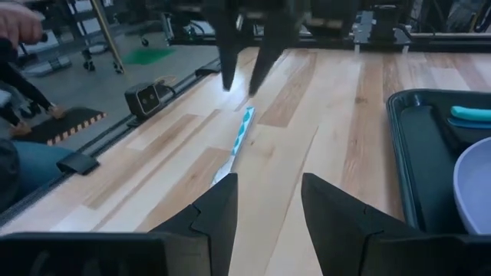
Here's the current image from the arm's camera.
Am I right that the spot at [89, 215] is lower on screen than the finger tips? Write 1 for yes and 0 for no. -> 1
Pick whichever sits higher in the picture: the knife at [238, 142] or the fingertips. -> the knife at [238, 142]
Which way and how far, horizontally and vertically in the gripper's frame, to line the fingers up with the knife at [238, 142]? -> left 2.1 centimetres, then down 6.5 centimetres
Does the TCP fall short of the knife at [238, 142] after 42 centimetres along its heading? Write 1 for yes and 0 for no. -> 0
